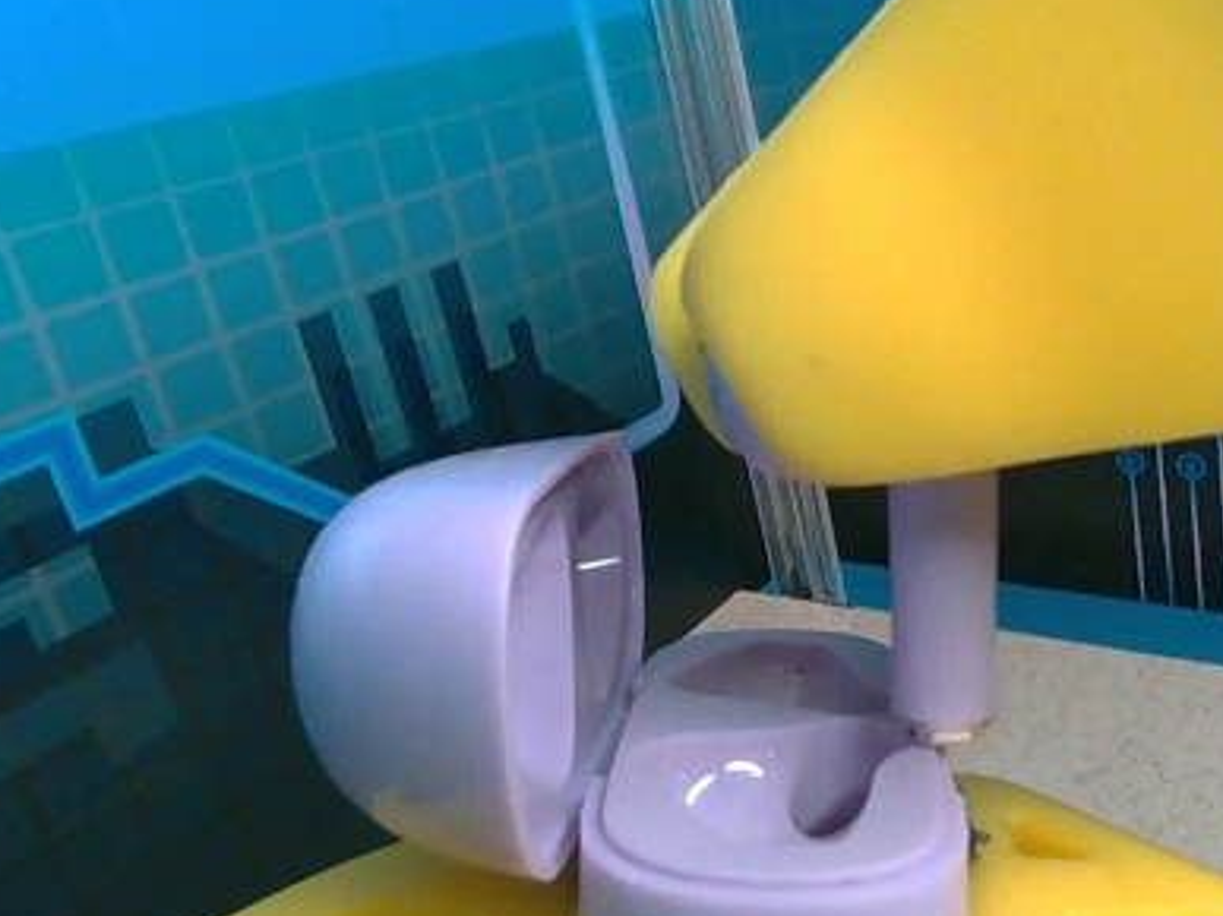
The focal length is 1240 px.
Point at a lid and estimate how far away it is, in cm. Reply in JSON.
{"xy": [466, 639], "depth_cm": 5.6}
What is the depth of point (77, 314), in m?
0.52
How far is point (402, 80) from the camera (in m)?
0.65
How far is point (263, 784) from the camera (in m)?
0.59
